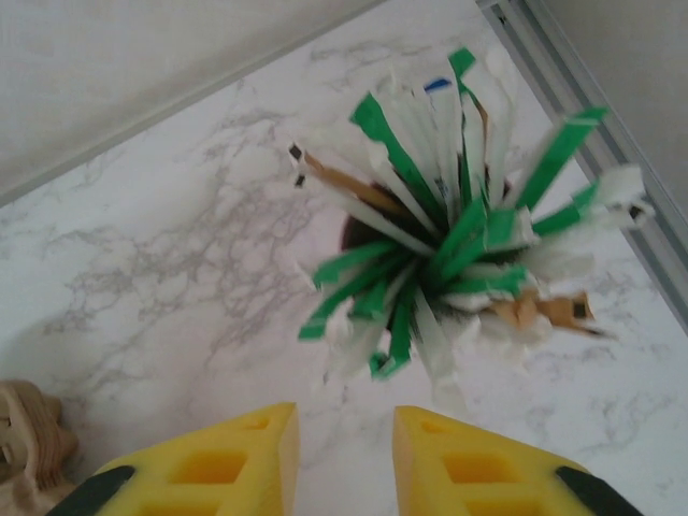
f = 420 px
Could you estimate how far the spot at pixel column 73, row 406 is from the camera? Roughly is fine. Don't use digits. Four hundred twenty-five millimetres
Could you estimate how far the spot at pixel column 220, row 87 is from the camera? Roughly is fine. Don't use digits. Four hundred sixty-six millimetres
Could you estimate how far the spot at pixel column 491, row 410 is from the camera? Roughly is fine. Don't use digits. Three hundred forty-five millimetres
Could you estimate how far the spot at pixel column 254, row 436 is from the camera? Roughly is fine. Don't use digits. Seventy-four millimetres
Could you estimate how far the spot at pixel column 659, row 344 is from the camera? Roughly is fine. Don't use digits. Three hundred twenty-nine millimetres
